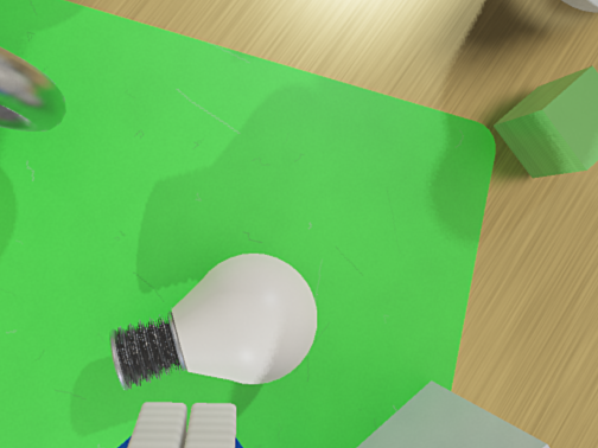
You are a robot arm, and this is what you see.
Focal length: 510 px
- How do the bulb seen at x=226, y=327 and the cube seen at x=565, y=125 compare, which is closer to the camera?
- The bulb.
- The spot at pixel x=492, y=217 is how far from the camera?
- 184 mm.
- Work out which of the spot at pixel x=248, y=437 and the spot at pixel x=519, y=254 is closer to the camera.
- The spot at pixel x=248, y=437.
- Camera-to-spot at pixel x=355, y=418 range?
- 169 mm.
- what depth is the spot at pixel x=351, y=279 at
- 170 mm.
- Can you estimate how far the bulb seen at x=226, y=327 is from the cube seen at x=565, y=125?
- 120 mm.
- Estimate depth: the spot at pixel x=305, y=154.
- 166 mm.
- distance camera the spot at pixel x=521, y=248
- 187 mm.
